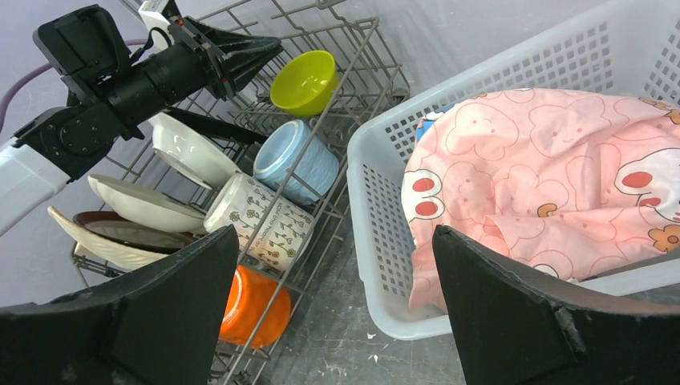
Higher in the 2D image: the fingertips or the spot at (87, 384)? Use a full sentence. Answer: In the 2D image, the fingertips appear higher than the spot at (87, 384).
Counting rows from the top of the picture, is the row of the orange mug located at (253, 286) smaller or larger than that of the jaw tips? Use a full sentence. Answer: The row number is larger for the orange mug located at (253, 286).
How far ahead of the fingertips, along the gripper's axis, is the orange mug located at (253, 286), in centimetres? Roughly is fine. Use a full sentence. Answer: The gripper's remaining advance to be level with the orange mug located at (253, 286) is 8 cm.
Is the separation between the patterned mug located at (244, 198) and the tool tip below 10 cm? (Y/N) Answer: N
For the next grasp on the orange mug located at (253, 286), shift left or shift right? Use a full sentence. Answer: With respect to the fingers, the orange mug located at (253, 286) is located on the left.
